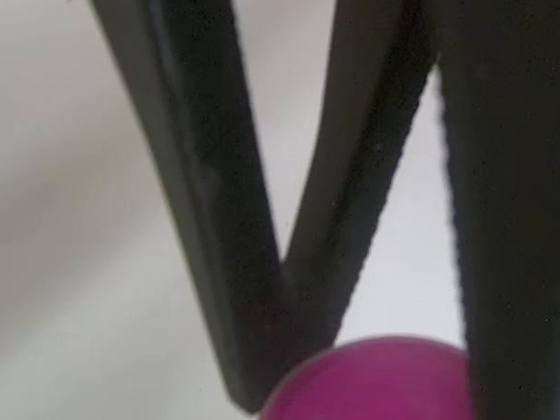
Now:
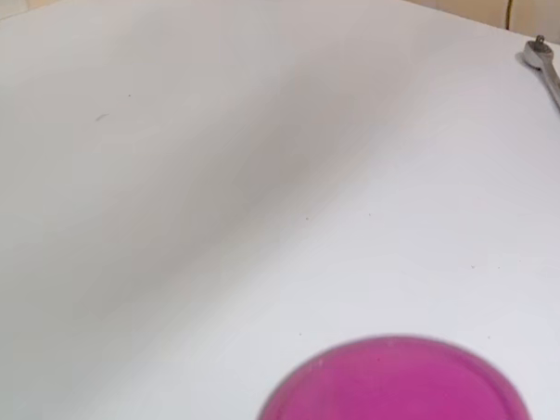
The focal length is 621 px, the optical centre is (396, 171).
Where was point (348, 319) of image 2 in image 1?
hidden
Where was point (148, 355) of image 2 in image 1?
[125, 241]
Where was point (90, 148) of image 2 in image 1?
[60, 31]
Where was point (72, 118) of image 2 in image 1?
out of view
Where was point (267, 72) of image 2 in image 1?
out of view
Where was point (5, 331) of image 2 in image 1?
out of view
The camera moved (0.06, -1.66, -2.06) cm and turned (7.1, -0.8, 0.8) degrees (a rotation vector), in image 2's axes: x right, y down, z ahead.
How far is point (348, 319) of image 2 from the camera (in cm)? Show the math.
In image 1: hidden, so can't triangulate
Depth ~ 33.5 cm
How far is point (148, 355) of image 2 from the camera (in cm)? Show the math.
In image 1: (125, 241)
Lens distortion: small, but non-square pixels can throw off triangulation
Depth ~ 30.7 cm
